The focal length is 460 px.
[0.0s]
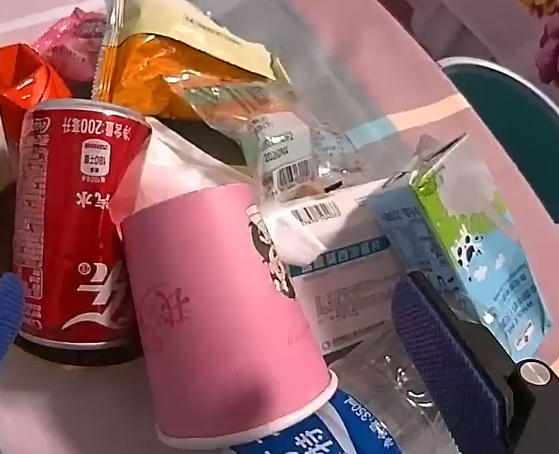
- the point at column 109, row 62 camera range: 22.5 centimetres
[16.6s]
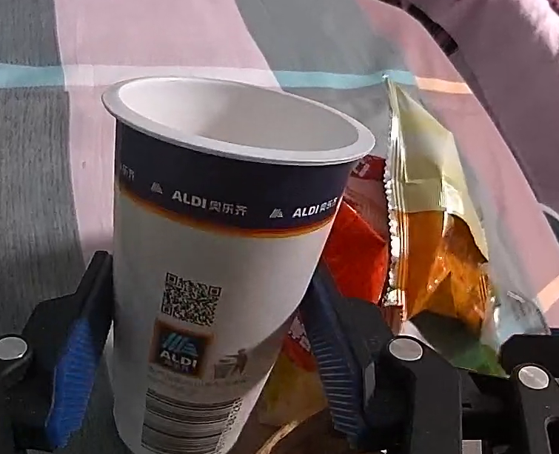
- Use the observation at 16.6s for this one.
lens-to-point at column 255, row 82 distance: 26.6 centimetres
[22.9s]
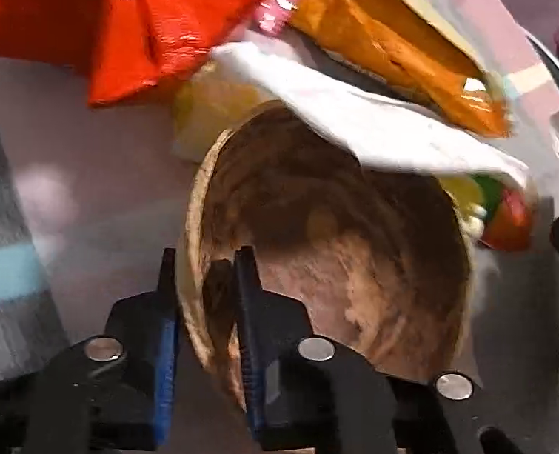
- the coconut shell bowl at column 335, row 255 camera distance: 15.1 centimetres
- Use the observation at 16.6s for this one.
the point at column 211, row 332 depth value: 9.5 centimetres
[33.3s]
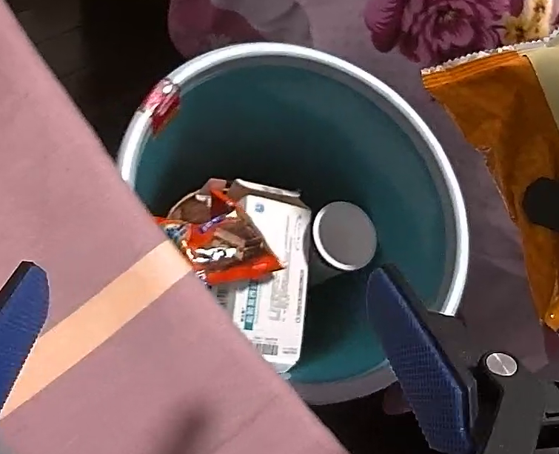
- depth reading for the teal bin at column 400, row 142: 33.6 centimetres
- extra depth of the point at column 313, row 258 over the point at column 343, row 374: 9.6 centimetres
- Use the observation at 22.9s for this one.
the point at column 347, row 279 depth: 15.1 centimetres
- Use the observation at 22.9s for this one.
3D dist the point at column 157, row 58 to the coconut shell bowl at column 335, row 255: 8.4 centimetres
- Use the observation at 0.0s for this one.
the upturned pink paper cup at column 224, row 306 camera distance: 14.8 centimetres
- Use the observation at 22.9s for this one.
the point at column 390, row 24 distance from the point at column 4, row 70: 16.7 centimetres
